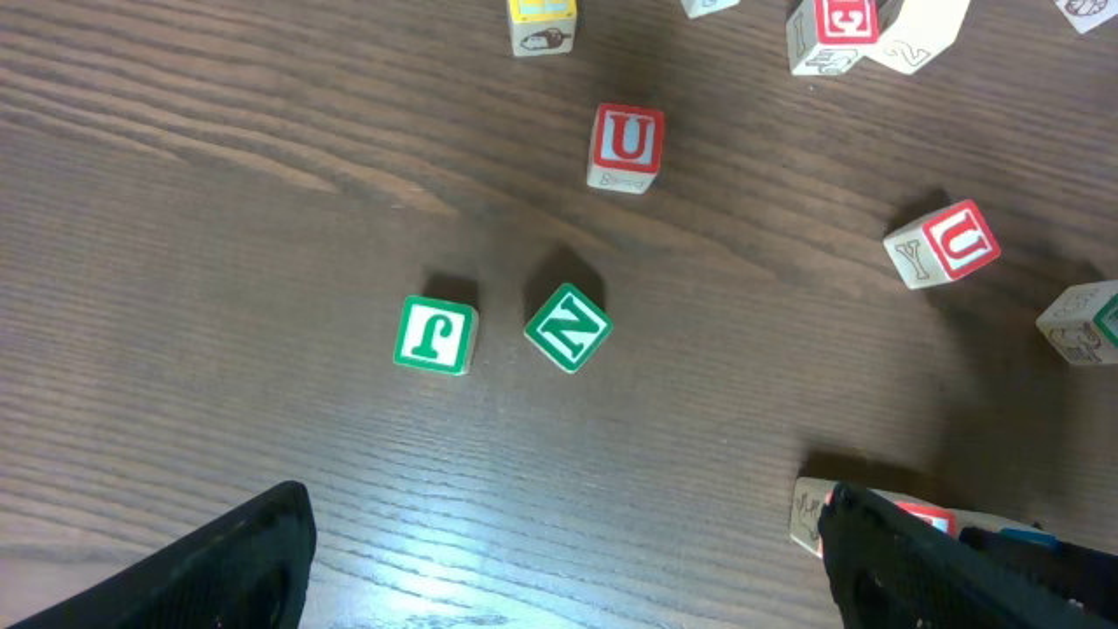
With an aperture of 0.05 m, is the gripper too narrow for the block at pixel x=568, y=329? no
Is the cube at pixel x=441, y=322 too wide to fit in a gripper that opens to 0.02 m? yes
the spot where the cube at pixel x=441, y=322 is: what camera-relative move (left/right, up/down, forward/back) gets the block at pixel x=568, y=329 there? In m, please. left by 0.054; up by 0.003; back by 0.003
